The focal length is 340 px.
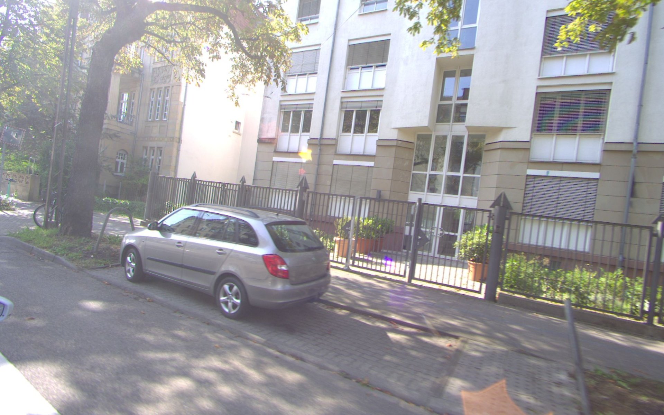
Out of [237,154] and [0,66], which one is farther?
[237,154]

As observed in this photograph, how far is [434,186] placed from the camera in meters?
15.9

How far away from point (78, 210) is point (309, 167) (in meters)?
10.4

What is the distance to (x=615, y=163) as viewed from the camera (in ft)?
37.1

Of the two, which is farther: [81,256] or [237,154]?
[237,154]

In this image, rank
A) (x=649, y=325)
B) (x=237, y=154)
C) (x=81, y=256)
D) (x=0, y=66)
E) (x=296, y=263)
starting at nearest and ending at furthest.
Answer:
(x=296, y=263) < (x=649, y=325) < (x=81, y=256) < (x=0, y=66) < (x=237, y=154)

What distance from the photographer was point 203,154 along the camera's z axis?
24.7 meters

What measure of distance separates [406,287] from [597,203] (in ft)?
27.2

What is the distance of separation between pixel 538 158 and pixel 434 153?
4.55 metres

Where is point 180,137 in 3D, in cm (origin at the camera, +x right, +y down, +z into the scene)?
(-1023, -511, 2286)

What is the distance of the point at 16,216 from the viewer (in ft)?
40.9

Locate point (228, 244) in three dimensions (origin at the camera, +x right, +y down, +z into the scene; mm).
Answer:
(-1505, 380, 4881)

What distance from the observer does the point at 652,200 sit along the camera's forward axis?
10.8 m

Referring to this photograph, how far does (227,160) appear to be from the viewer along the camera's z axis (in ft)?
87.5

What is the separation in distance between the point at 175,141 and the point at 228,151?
4638 mm

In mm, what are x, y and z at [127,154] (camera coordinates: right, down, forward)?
(-14818, -4316, 24480)

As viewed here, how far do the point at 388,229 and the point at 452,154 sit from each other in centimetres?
545

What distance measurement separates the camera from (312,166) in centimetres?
1712

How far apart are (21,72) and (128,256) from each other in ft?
39.4

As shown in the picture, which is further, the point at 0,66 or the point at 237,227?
the point at 0,66

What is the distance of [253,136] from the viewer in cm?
2710

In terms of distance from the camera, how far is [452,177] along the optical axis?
55.1ft

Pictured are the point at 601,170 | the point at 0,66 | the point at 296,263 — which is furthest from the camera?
the point at 0,66
